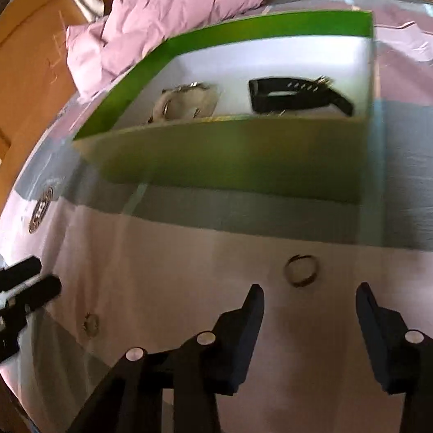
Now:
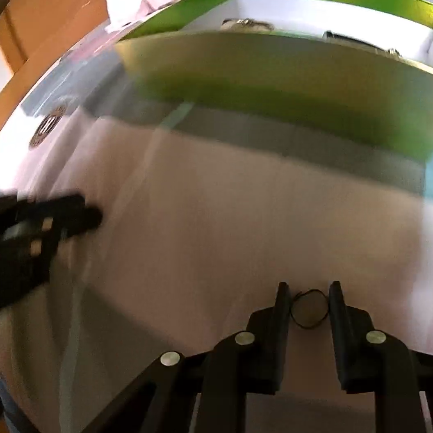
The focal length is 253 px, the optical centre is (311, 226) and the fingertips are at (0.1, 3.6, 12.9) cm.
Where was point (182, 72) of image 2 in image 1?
[128, 162]
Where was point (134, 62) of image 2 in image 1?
[90, 157]
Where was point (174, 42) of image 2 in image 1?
[113, 140]
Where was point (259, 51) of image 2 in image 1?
[186, 137]
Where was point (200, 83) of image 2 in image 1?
[149, 166]
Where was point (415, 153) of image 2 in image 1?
[345, 195]
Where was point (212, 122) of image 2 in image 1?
[163, 202]
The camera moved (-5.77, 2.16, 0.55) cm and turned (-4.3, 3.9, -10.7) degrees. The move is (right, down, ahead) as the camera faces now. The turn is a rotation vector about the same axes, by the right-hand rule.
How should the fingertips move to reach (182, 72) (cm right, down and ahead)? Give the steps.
Same point in image 1: (128, 162)
Lens distortion: too large to triangulate
Depth ≈ 15.1 cm
Right of the camera ≈ -10.0 cm
Down from the camera ≈ -12.0 cm
From the fingertips = (right, down, depth) − fingertips = (-10.0, -12.0, 15.1) − (0.1, 3.6, 12.9) = (-10.1, -15.6, 2.2) cm
If I closed now, would that point be between the fingertips? no
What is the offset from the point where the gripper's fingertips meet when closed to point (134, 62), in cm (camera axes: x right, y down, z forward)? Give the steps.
Same point in image 1: (90, 157)
Lens distortion: too large to triangulate
Depth ≈ 14.4 cm
Right of the camera ≈ -15.4 cm
Down from the camera ≈ -14.3 cm
From the fingertips = (right, down, depth) − fingertips = (-15.4, -14.3, 14.4) − (0.1, 3.6, 12.9) = (-15.5, -17.9, 1.5) cm
If I closed now, would that point be between the fingertips? no
